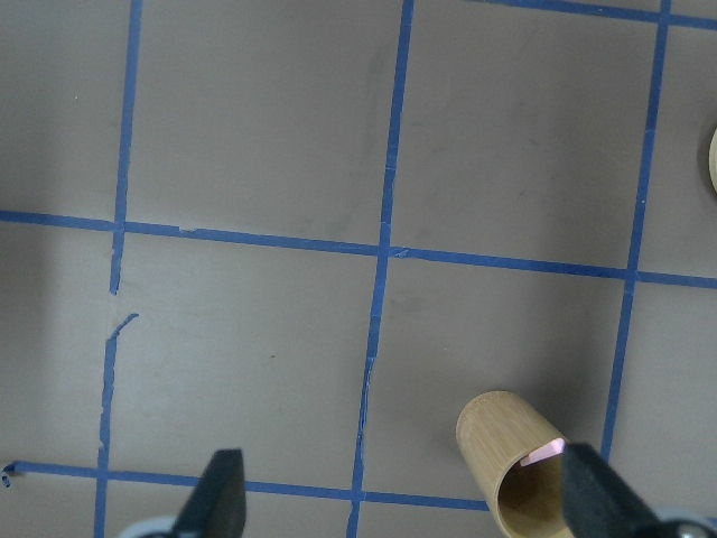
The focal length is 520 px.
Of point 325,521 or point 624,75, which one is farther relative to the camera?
point 325,521

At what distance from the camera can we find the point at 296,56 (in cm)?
47.1

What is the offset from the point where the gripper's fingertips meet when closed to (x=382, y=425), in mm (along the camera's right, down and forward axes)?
(9, 93, 342)

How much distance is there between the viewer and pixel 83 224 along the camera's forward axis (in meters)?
0.481

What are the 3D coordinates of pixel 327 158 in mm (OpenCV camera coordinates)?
(-31, -102, 480)

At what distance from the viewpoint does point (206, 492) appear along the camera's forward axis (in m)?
0.120

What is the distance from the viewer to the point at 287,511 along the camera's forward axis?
507mm

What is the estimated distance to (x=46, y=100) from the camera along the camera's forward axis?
47.0 centimetres

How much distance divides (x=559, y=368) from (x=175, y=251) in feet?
1.248

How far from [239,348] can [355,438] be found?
142 mm

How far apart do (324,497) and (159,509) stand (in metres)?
0.161

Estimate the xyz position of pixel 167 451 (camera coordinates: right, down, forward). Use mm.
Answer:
(-186, 175, 500)

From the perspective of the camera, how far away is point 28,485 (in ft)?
1.643

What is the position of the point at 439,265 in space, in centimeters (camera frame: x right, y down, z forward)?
(7.4, -0.4, 49.0)

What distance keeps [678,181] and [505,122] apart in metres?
0.173

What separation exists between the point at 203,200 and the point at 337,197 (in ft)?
0.406

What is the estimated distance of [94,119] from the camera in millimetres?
472

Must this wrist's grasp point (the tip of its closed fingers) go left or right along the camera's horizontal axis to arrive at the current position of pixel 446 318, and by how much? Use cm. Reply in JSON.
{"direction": "right", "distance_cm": 6.9}

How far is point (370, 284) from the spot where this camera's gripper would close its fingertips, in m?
0.333

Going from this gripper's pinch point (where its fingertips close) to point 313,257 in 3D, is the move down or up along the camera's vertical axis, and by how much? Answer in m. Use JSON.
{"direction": "up", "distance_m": 0.069}

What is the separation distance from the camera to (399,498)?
1.668 feet

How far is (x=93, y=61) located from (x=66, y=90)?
1.42 inches

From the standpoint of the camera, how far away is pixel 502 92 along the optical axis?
0.478 m
